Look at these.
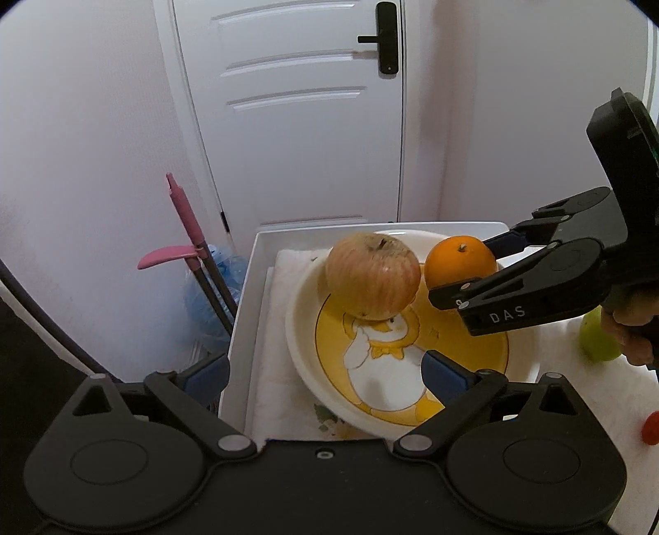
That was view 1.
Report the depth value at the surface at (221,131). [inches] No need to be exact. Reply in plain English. Somewhere near 40 inches.
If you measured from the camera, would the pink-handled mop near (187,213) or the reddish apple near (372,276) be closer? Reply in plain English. The reddish apple is in front.
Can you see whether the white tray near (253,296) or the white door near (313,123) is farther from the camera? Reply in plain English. The white door is the more distant one.
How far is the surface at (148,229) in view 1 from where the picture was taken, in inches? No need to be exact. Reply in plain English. 32 inches or so.
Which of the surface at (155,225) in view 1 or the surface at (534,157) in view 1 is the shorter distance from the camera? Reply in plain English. The surface at (534,157) in view 1 is nearer the lens.
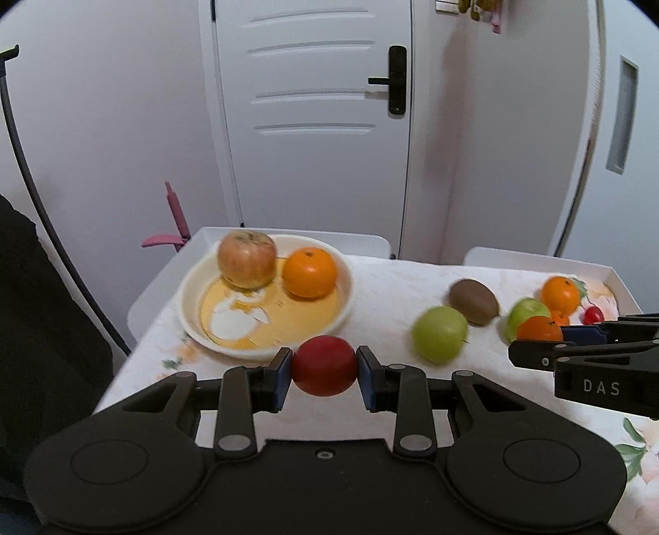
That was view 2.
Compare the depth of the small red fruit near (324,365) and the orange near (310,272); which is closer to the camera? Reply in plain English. Should be the small red fruit.
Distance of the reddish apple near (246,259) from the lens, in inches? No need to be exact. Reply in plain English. I'd say 13 inches.
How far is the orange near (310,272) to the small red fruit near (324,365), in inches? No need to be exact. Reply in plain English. 8 inches or so.
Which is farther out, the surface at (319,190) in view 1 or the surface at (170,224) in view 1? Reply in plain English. The surface at (319,190) in view 1 is further away.
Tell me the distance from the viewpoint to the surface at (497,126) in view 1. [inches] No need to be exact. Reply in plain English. 27 inches, roughly.
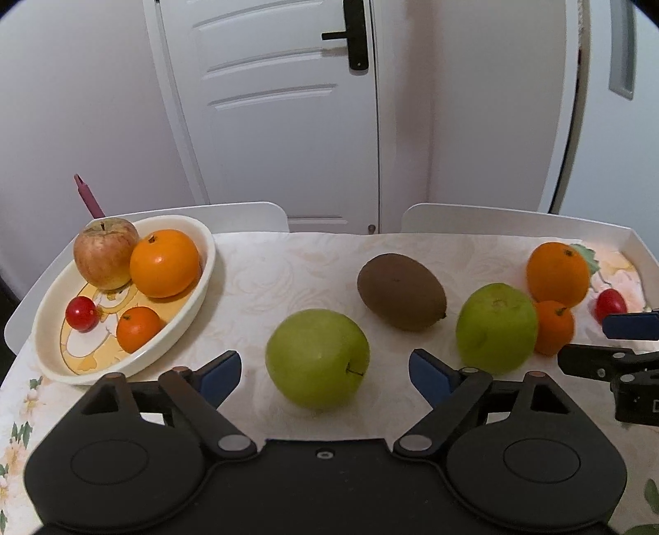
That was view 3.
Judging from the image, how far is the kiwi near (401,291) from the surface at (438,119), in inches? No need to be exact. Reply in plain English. Roughly 35 inches.
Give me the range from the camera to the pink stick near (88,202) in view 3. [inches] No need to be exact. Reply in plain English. 16 inches or so.
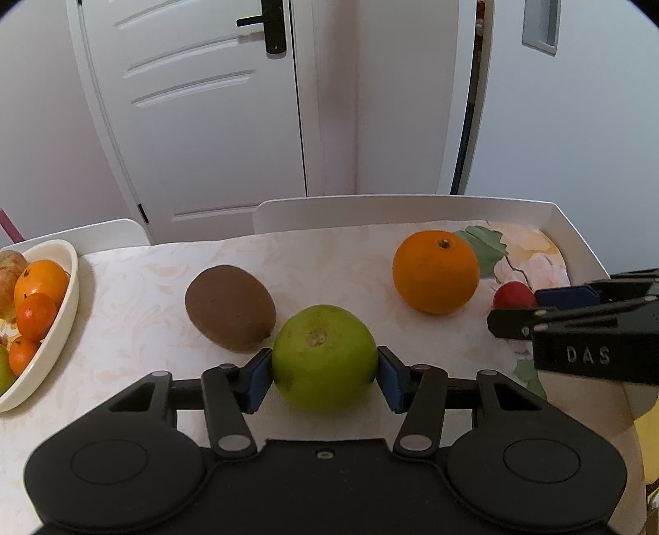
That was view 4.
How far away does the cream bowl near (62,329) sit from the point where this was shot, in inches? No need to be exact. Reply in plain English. Close to 7 inches.
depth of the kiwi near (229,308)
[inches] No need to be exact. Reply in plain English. Roughly 7 inches from the viewpoint.
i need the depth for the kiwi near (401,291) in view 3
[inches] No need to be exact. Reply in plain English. Looks like 7 inches.
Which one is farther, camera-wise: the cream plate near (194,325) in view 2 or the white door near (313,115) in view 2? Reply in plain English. The white door is farther.
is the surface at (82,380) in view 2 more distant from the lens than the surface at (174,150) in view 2 no
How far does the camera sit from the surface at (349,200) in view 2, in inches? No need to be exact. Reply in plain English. About 51 inches.
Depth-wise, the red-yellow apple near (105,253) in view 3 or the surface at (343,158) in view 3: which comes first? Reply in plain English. the red-yellow apple near (105,253) in view 3
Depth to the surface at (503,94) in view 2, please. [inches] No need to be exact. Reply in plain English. Roughly 21 inches.
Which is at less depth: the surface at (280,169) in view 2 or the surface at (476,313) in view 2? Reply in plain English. The surface at (476,313) in view 2 is closer to the camera.
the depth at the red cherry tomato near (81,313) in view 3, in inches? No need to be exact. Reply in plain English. Close to 8 inches.
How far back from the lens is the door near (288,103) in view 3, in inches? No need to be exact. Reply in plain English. 38 inches or so.
